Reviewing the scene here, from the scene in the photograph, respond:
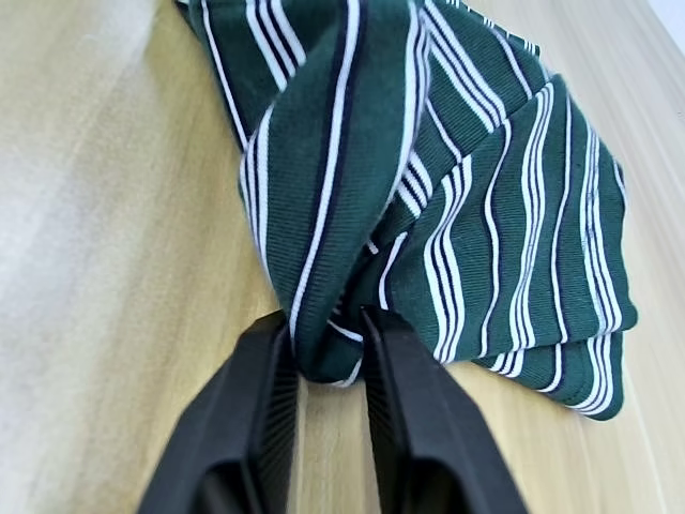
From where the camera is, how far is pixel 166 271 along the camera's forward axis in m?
0.09

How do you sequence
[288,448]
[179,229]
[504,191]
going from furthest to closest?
[504,191], [179,229], [288,448]

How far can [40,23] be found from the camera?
10.2 cm

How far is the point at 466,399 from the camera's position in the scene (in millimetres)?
62

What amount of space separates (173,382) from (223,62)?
11.2 centimetres

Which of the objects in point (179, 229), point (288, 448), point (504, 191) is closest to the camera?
point (288, 448)

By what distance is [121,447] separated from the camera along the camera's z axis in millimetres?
78

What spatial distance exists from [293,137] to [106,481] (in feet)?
0.31

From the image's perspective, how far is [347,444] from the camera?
10.0 centimetres

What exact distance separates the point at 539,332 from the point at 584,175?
0.322 feet

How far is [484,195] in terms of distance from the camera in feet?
0.48

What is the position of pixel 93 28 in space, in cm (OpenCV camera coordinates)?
(-8.5, -8.5, 11.0)

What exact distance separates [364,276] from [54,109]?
0.352 feet

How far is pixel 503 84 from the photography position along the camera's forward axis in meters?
0.15

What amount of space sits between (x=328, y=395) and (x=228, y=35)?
0.13 metres

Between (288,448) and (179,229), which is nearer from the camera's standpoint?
(288,448)

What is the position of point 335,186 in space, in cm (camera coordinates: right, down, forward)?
(-0.1, -2.3, 8.5)

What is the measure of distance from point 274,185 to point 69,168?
0.200ft

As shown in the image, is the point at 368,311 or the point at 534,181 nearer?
the point at 368,311

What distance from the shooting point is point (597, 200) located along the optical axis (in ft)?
0.59

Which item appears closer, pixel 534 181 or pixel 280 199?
pixel 280 199

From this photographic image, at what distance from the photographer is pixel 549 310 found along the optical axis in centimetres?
14.9

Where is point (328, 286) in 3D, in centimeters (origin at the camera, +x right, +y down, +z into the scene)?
(-0.3, 0.3, 8.7)
